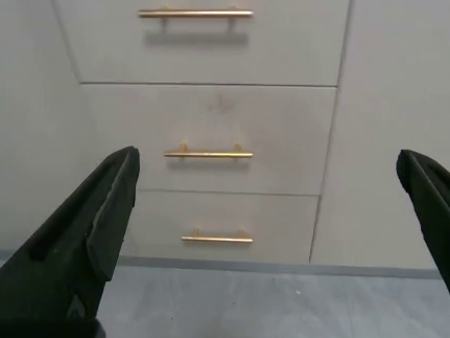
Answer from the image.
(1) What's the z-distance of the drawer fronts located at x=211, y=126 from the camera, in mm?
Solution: 513 millimeters
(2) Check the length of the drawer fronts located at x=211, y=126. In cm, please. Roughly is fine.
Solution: 35 centimeters
